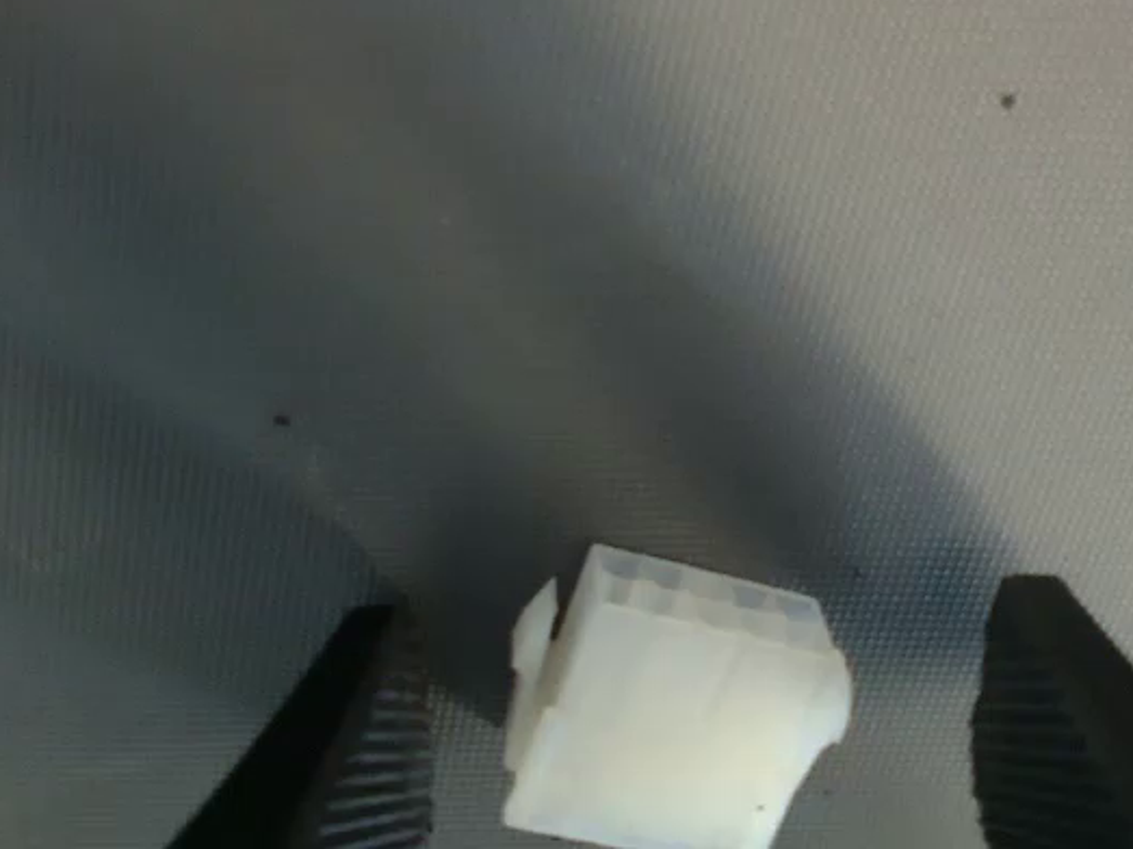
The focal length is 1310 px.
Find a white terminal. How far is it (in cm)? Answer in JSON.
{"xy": [687, 696], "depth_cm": 11.3}
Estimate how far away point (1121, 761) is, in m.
0.098
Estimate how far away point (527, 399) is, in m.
0.110
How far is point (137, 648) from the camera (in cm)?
11.5
